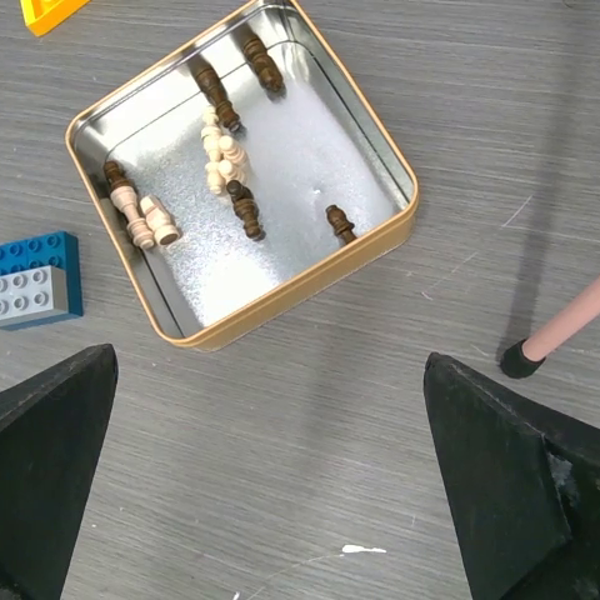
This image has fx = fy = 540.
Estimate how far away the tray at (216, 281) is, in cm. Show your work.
Physical size ≈ 19.0 cm
Opposite edges: (170, 55), (310, 295)
Apparent size = √((310 - 170)² + (295 - 55)²) = 278 px
Distance from the camera = focal length × physical size / apparent size = 540 × 19.0 / 278 = 36.9 cm
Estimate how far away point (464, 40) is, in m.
0.38
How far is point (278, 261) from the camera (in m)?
0.38
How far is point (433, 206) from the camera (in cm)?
36.8
